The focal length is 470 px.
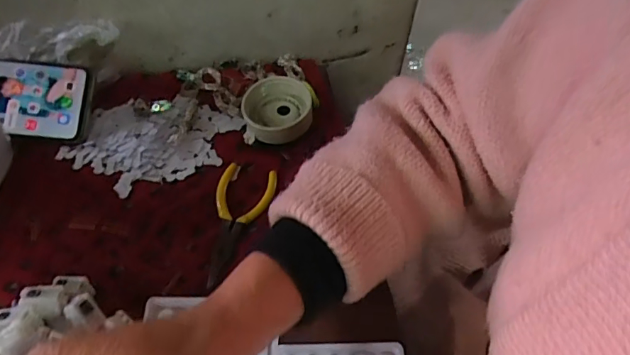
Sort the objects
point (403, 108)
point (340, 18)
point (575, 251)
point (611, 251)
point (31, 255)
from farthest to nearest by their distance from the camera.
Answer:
point (340, 18) → point (31, 255) → point (403, 108) → point (575, 251) → point (611, 251)

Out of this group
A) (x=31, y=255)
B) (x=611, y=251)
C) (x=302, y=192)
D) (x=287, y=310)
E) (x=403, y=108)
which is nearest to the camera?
(x=611, y=251)

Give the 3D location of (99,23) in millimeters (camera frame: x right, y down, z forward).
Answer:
(-206, -148, 447)

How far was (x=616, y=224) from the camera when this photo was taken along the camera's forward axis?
0.209m

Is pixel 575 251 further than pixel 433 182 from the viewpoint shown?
No

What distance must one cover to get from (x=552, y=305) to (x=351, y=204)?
0.121 metres

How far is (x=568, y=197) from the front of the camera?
9.50 inches

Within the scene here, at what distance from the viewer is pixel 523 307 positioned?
257 millimetres

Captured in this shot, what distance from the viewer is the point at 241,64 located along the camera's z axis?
1.698ft

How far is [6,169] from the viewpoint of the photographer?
425mm

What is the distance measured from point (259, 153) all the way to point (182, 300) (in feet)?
0.529

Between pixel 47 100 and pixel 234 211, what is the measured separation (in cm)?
21.8

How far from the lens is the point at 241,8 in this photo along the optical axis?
53.7 cm

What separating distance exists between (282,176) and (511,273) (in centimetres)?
23.1

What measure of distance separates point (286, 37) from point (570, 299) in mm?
440

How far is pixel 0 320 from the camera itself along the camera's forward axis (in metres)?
0.317

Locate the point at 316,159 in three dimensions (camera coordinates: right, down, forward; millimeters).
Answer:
(1, -13, 324)

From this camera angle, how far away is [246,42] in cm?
53.4

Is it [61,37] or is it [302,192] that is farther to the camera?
[61,37]

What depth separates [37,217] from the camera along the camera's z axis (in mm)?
400

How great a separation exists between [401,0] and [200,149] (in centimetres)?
29.6

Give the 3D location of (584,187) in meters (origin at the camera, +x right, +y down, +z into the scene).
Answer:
(0.133, 0.005, 0.230)

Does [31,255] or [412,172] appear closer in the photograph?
[412,172]
